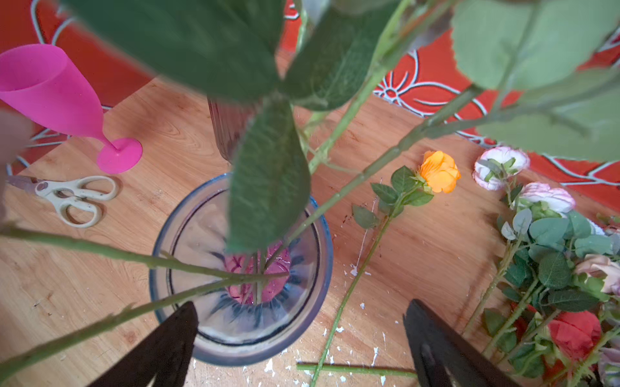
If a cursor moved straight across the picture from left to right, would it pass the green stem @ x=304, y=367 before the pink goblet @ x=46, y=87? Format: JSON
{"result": "no"}
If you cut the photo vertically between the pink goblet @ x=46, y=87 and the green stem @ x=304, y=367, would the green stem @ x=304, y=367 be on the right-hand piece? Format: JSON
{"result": "yes"}
